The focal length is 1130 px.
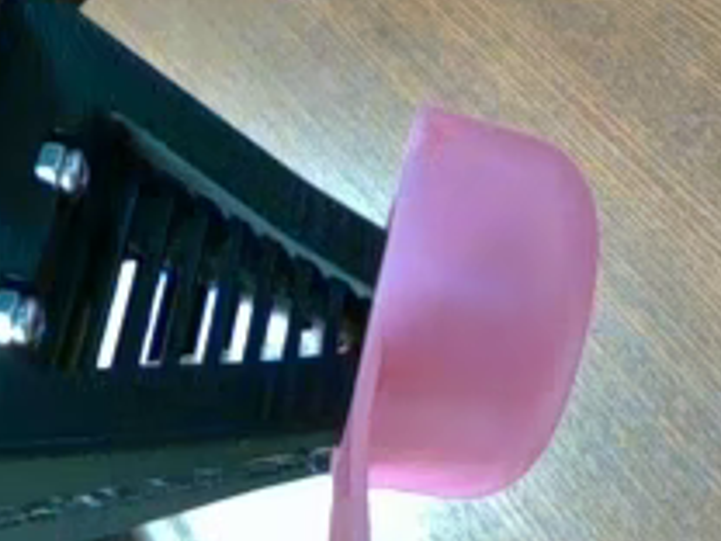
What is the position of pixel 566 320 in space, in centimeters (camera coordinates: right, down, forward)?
(2.3, 0.6, 12.8)

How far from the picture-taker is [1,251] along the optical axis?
0.422ft

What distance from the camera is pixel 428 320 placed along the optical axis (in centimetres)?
12.6

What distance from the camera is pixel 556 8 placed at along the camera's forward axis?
0.391m

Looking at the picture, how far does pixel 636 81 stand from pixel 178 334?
0.260 meters

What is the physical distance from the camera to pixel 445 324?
0.126 meters

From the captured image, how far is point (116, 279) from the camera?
5.53 inches

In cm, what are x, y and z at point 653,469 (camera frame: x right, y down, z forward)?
(8.4, 5.7, 32.8)

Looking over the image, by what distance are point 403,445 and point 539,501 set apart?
0.754 feet

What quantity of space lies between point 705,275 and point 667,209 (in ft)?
0.082

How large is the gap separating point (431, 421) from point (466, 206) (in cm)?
2.5

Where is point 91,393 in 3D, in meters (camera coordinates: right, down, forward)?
(-0.030, 0.014, 0.127)

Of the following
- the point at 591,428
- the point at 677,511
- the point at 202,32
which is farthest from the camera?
the point at 202,32

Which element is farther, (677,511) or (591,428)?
(591,428)

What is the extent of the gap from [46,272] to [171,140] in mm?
23

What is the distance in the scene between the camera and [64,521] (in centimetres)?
14.4

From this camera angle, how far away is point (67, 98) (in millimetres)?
139

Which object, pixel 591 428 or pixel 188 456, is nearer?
pixel 188 456

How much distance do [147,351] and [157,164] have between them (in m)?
0.024

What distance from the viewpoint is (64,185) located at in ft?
0.444

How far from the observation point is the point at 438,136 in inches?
5.23

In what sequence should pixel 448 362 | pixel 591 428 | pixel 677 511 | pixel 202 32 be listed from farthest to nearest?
pixel 202 32 > pixel 591 428 > pixel 677 511 > pixel 448 362
